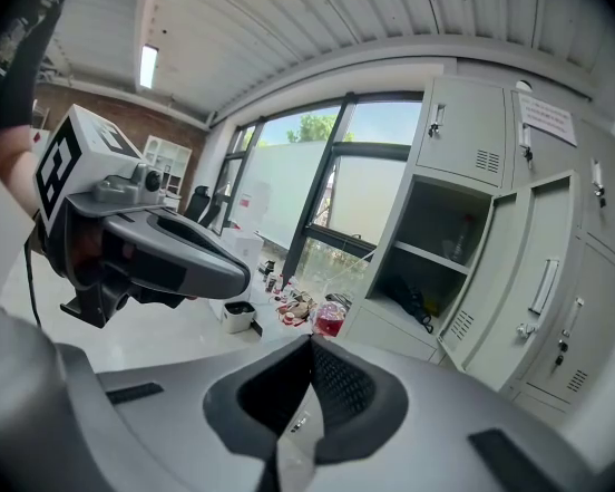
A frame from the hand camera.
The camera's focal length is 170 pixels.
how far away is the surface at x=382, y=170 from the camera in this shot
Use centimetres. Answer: Maybe 125 cm.
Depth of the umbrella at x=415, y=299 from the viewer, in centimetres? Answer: It's roughly 50 cm from the lens.
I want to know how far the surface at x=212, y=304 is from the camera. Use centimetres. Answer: About 146 cm from the camera.
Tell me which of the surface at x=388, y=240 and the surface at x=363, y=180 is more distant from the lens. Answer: That would be the surface at x=363, y=180.
